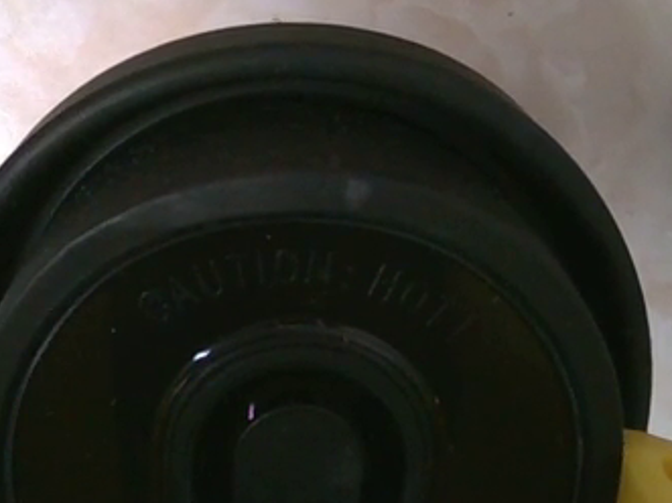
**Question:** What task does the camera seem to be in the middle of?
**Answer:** Handling a lidded drink cup

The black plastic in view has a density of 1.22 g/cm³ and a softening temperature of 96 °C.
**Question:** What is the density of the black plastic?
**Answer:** The density of the black plastic is 1.22 g/cm³.

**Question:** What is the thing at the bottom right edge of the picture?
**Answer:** It is a smooth yellow object, only partly in view.

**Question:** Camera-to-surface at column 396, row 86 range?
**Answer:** 8.7 cm

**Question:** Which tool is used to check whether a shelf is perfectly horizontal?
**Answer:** A spirit level

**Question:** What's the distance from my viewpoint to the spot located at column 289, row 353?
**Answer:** 7.9 cm

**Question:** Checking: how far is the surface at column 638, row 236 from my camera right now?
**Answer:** 22.2 cm

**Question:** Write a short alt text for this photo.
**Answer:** Close-up of a round black lid with raised lettering that warns of heat, over a pale mottled surface.

